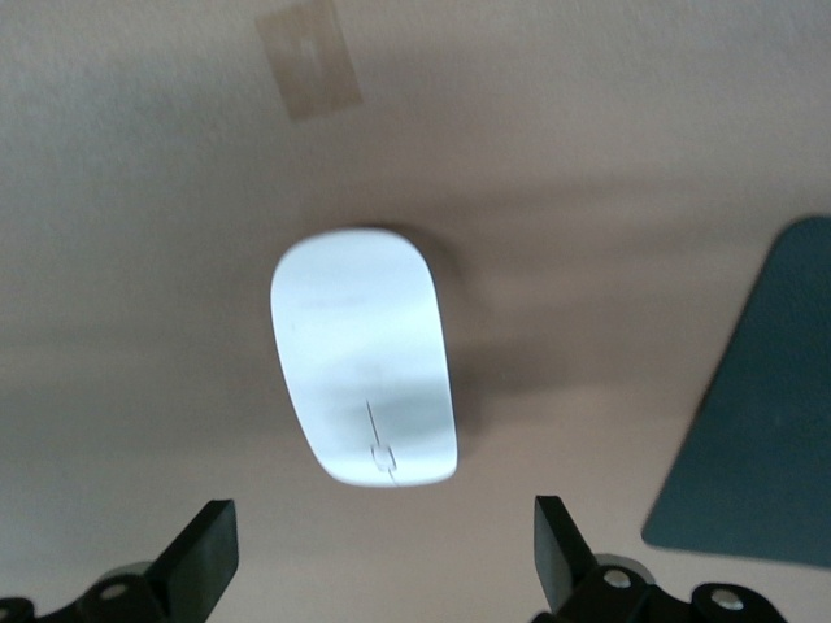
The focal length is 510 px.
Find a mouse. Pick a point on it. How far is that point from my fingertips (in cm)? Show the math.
Where the fingertips would meet: at (388, 507), depth ≈ 16.4 cm
Mouse: at (359, 336), depth ≈ 17.5 cm
Ahead = object depth - fingertip depth = 17.5 - 16.4 = 1.1 cm
Right of the fingertips ≈ -1.1 cm
Down from the fingertips ≈ -5.5 cm
Distance = √(ahead² + right² + down²) = √(1.1² + (-1.1)² + (-5.5)²) = 5.7 cm
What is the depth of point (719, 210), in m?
0.16
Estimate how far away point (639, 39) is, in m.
0.14
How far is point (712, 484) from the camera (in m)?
0.22
